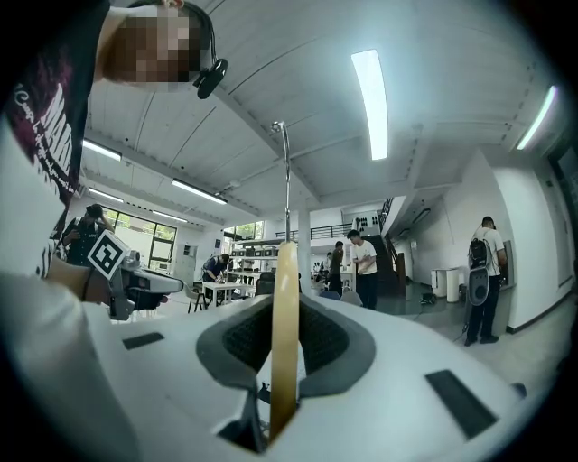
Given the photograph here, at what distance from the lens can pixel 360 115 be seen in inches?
46.53

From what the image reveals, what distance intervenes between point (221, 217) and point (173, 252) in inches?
104.30

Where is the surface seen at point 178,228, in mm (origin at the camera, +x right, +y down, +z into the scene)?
(-4565, 30, 4723)

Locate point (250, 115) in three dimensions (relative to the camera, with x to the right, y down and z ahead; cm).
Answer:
(-44.4, -130.8, 128.9)

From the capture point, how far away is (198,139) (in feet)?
5.016

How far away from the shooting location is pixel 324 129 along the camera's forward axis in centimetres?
145.8

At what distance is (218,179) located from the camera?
2.521 metres

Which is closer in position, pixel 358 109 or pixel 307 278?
pixel 358 109

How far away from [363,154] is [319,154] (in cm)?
69.0

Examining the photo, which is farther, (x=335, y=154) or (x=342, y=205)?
(x=342, y=205)

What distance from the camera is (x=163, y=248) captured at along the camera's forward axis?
14.466 ft

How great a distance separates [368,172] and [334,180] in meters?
0.641

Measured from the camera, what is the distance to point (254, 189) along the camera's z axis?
295.9 cm

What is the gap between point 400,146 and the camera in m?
1.480

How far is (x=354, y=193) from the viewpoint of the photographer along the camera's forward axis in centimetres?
274.3

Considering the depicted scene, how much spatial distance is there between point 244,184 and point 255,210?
129.1 centimetres

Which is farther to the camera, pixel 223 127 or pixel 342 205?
pixel 342 205
